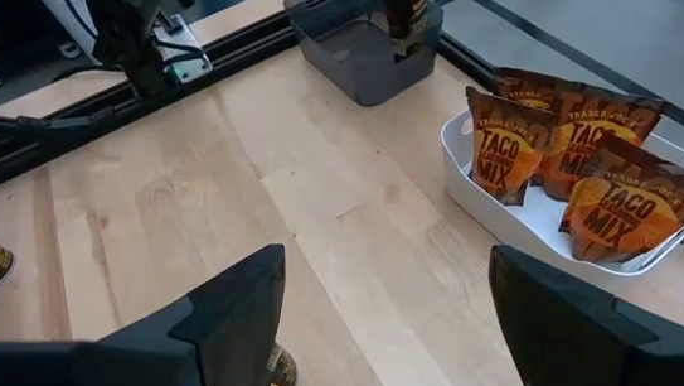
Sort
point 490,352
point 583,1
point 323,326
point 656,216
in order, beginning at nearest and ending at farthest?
point 656,216, point 490,352, point 323,326, point 583,1

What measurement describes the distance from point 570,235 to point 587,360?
355mm

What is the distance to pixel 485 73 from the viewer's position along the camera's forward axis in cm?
49.8

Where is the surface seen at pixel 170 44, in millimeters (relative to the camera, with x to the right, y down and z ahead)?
(-260, -224, 615)

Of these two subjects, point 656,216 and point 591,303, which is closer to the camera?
point 591,303

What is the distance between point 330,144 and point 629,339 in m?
0.448

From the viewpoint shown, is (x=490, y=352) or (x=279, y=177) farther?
(x=279, y=177)

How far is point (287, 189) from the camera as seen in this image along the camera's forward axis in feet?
1.528

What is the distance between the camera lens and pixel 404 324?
358 mm

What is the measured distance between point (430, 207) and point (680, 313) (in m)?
0.225

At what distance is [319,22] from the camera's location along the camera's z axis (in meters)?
0.601

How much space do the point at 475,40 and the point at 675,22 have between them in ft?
2.860

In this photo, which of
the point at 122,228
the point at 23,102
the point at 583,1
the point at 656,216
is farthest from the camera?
the point at 583,1

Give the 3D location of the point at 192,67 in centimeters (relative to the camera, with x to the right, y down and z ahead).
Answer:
(-21.8, -18.2, 59.1)

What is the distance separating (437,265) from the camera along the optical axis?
0.385 meters

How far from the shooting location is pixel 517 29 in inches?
75.21

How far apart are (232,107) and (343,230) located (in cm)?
26.2

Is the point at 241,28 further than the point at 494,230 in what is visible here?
Yes

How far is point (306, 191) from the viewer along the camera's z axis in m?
0.460

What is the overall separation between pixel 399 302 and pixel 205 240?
218 millimetres

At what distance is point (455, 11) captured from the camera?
2.063m

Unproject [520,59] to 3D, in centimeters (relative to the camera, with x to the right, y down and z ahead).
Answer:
(79.5, -59.0, 178.1)

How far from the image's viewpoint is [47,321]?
1.362 feet
